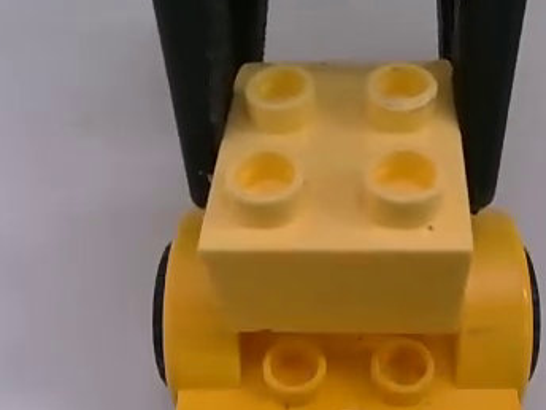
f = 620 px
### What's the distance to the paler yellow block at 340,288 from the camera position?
7.5 centimetres.

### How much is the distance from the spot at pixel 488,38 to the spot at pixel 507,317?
3.9 centimetres.

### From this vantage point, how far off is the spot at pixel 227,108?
9.0 centimetres.

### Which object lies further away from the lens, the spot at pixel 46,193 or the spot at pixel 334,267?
The spot at pixel 46,193.

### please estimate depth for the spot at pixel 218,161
8.2 centimetres.

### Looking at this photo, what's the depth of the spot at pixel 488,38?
7.9 centimetres.

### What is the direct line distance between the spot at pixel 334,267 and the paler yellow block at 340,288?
0.4 centimetres.

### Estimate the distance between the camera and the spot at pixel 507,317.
8.7 centimetres.

